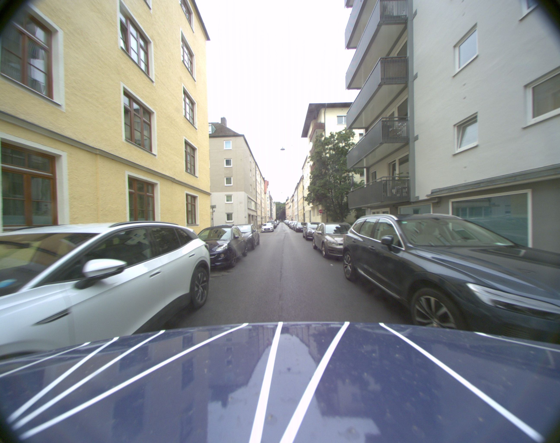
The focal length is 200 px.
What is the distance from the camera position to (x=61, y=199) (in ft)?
17.2

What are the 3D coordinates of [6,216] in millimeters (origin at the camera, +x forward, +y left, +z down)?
(4599, 6425, -176)

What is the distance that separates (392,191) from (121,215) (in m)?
13.0

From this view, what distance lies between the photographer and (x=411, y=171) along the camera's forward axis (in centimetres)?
897

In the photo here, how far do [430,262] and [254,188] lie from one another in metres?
38.7

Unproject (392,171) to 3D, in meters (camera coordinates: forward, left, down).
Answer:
(11.28, -6.38, -2.99)

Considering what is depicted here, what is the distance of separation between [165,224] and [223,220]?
67.1 feet

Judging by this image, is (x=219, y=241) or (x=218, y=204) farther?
(x=218, y=204)

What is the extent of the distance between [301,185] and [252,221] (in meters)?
29.9

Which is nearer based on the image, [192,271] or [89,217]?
[192,271]

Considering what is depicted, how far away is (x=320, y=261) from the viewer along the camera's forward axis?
319 inches

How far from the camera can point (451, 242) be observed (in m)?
3.84

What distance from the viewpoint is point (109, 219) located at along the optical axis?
6.59 meters

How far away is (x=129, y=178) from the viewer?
24.4 ft

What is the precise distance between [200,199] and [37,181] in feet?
30.6

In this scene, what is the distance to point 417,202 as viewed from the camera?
353 inches

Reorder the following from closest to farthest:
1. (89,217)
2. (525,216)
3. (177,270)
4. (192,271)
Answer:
(177,270), (192,271), (525,216), (89,217)

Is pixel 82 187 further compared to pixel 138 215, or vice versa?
pixel 138 215

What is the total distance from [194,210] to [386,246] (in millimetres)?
12552

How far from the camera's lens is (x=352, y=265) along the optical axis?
4.59 meters

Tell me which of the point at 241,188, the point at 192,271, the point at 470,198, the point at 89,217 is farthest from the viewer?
the point at 241,188

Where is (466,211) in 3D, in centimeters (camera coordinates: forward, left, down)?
(680, -642, -44)

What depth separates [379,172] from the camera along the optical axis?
12362mm
